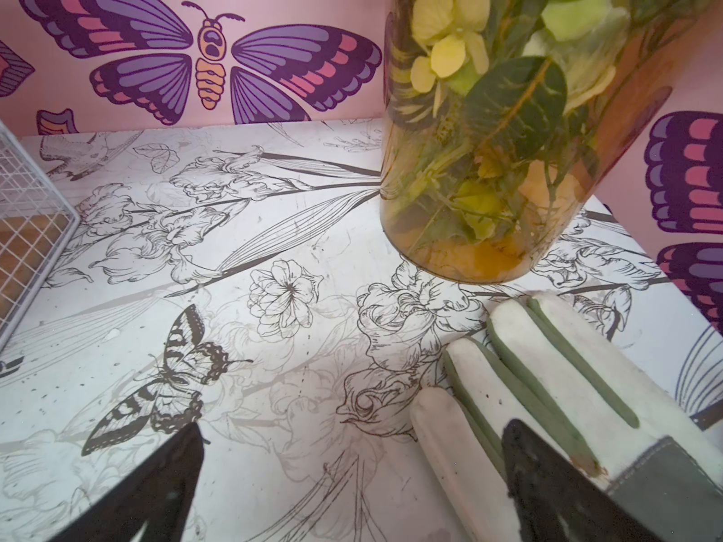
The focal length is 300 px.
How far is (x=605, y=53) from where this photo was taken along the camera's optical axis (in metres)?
0.118

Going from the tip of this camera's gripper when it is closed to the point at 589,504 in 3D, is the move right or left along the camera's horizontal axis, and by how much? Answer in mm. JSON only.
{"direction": "right", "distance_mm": 50}

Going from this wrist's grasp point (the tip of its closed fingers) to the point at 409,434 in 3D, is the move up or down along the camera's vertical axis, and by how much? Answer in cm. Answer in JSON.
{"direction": "down", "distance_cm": 3.5}

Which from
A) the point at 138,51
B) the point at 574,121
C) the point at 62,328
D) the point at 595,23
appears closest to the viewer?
the point at 595,23

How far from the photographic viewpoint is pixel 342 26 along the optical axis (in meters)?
0.343

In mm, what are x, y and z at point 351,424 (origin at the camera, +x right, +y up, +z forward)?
(-6, -80, 172)

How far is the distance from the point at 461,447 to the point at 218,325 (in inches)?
6.40

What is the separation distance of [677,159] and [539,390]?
240mm

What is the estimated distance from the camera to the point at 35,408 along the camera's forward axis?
0.556 feet

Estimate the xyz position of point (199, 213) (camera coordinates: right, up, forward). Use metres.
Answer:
(-0.147, 0.049, 0.270)

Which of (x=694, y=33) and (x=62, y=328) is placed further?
(x=62, y=328)

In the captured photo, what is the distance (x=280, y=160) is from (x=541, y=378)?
0.293 m

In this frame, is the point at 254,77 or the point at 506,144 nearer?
the point at 506,144

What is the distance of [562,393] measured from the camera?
0.175 meters

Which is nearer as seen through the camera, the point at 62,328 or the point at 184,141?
the point at 62,328

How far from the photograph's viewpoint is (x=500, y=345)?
190 mm

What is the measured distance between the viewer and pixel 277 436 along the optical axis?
0.545 feet

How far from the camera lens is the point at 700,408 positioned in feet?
0.602

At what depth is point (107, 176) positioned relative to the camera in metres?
0.300

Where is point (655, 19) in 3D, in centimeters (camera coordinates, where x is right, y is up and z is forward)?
(10.5, 8.4, 11.0)

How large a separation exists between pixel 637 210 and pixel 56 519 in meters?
0.469

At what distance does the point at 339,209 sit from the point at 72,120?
1.234 ft

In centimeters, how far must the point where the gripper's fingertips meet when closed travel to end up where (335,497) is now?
7.9

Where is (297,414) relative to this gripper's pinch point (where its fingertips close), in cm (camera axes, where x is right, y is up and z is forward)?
(-3.5, -2.7, 7.8)

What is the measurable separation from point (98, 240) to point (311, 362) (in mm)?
212

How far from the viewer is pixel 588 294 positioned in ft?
0.755

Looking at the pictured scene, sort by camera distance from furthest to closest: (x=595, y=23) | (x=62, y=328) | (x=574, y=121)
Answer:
1. (x=62, y=328)
2. (x=574, y=121)
3. (x=595, y=23)
